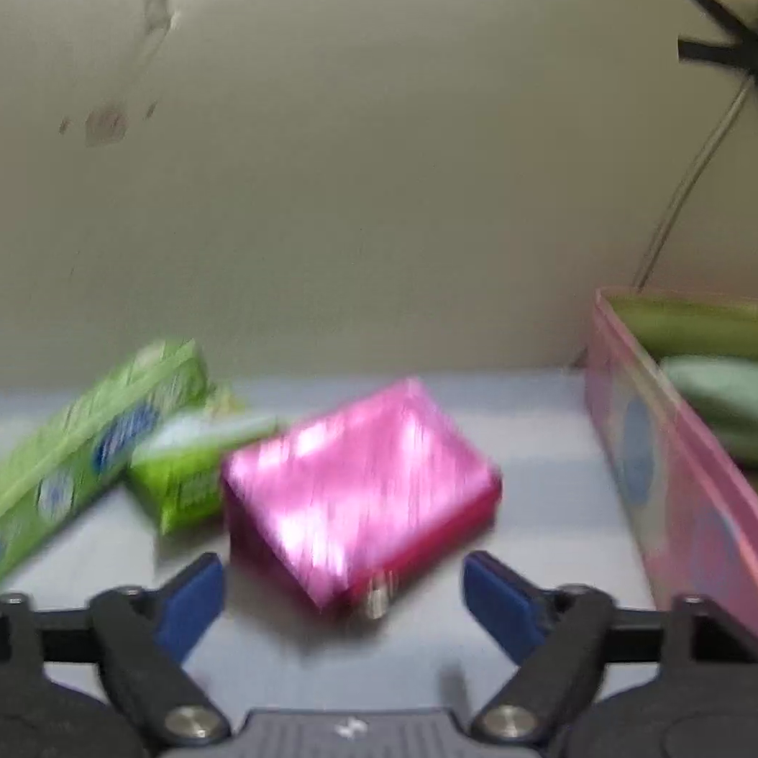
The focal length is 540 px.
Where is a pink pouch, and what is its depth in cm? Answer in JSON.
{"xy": [359, 496], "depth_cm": 19.0}
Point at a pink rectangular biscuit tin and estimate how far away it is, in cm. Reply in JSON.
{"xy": [706, 532], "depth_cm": 13.0}
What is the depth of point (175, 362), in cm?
28.6
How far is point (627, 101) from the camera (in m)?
0.27
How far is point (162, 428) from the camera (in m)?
0.28
